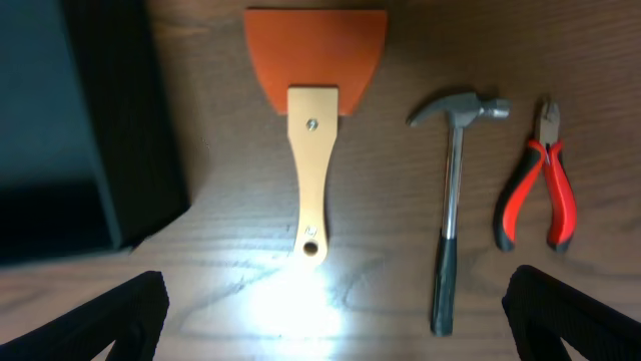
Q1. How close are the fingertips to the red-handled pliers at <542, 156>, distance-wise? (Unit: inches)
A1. 8.2 inches

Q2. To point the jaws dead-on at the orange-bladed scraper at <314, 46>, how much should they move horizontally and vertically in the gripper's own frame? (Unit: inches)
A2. 0.1 inches to the left; 2.4 inches up

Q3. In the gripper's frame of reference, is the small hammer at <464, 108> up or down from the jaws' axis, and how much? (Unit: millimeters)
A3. 23 millimeters up

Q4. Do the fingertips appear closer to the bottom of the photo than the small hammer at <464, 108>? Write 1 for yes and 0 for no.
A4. 1

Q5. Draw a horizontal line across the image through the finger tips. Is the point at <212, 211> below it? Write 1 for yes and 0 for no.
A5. 0

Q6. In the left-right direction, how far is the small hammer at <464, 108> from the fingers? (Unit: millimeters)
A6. 98 millimeters to the right

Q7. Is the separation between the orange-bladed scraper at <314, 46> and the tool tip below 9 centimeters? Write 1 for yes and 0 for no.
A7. 0

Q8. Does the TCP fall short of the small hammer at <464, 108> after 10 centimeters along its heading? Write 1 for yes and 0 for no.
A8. 1

